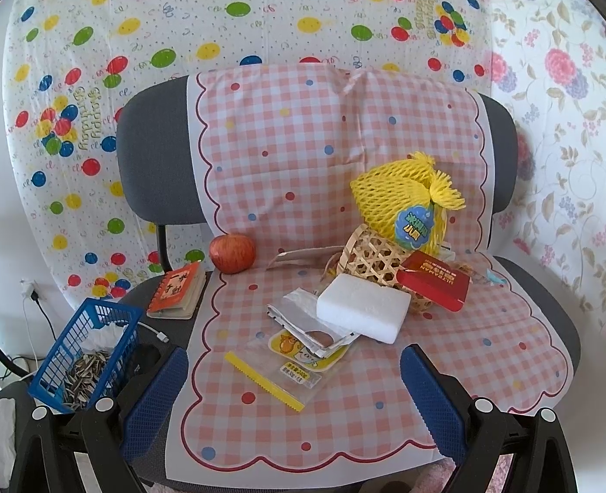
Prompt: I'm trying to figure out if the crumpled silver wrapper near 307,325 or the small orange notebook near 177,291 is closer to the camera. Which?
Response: The crumpled silver wrapper

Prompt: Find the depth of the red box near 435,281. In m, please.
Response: 0.253m

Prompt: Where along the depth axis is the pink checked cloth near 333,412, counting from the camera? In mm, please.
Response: 231mm

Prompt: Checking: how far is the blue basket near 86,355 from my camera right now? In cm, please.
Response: 23.1cm

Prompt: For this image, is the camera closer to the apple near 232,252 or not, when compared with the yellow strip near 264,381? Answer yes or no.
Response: No

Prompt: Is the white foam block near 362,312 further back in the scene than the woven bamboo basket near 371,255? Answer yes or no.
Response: No

